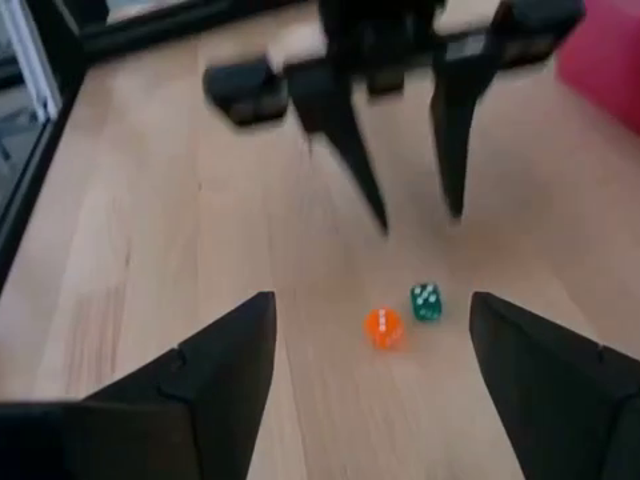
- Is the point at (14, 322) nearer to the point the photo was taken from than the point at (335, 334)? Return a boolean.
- False
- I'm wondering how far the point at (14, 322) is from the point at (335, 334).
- Around 21.1 cm.
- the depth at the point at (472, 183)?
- Around 26.7 cm.
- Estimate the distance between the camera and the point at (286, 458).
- Around 18.7 cm.
